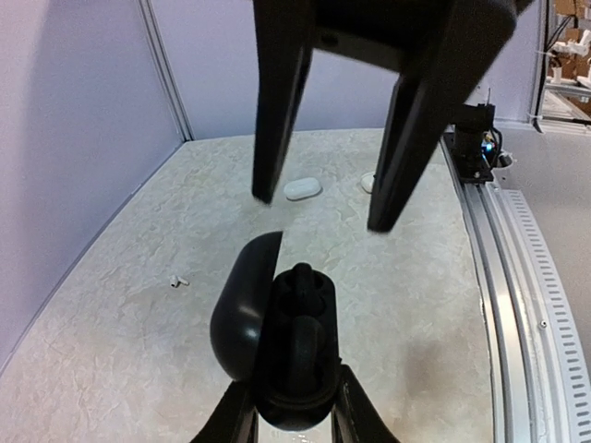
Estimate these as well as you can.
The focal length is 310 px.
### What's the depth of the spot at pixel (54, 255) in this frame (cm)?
The camera is 51.3 cm from the spot at pixel (54, 255).

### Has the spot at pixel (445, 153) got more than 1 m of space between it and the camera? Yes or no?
no

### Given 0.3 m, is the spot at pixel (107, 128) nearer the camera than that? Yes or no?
no

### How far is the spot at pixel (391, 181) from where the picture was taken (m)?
The spot at pixel (391, 181) sits about 0.082 m away.

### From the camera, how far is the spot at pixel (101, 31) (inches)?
The camera is 22.6 in from the spot at pixel (101, 31).

